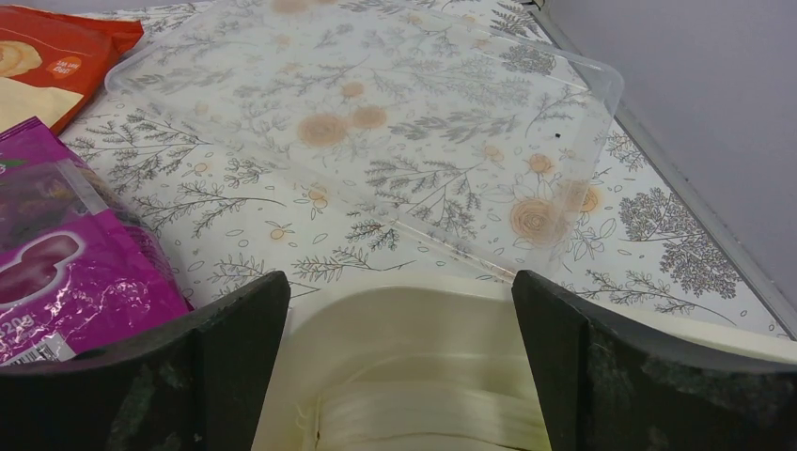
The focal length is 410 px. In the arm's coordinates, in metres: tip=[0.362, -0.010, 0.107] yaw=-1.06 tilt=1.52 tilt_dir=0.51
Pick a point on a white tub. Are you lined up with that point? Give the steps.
White tub: pixel (398, 283)
Going straight down, the gripper lands at: (400, 308)
Error right in the picture ~ -0.001 m
Error up in the picture ~ 0.007 m
Picture right, in the arm's axes = (cos(yaw), sin(yaw)) = (cos(-1.06), sin(-1.06)) = (0.489, -0.872)
Picture up, in the arm's axes = (-sin(yaw), cos(yaw)) = (0.872, 0.489)
Move = error right * picture right + error up * picture up = -0.001 * (0.489, -0.872) + 0.007 * (0.872, 0.489) = (0.006, 0.004) m
Target = tip + move = (0.362, -0.010) + (0.006, 0.004) = (0.368, -0.006) m
Distance to move = sqrt(0.006**2 + 0.004**2) = 0.007 m
Lined up (within 0.02 m)? 0.007 < 0.02, so yes
